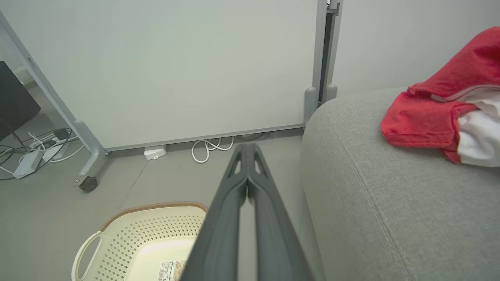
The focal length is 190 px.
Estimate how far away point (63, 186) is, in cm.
82.2
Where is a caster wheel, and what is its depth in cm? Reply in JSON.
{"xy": [89, 184], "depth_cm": 76.6}
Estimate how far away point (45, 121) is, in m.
1.41
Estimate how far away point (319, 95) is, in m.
0.75
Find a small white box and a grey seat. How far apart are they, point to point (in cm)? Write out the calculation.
Small white box: at (155, 151), depth ≈ 88.4 cm
Grey seat: at (405, 206), depth ≈ 21.4 cm
Gap across the image ≈ 61.7 cm
Depth gap = 88.4 − 21.4 = 67.0 cm
Straight-line distance = √(gap across the image² + depth gap²) = √(61.7² + 67.0²) = 91.1 cm
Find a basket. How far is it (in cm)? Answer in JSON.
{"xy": [146, 237], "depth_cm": 54.8}
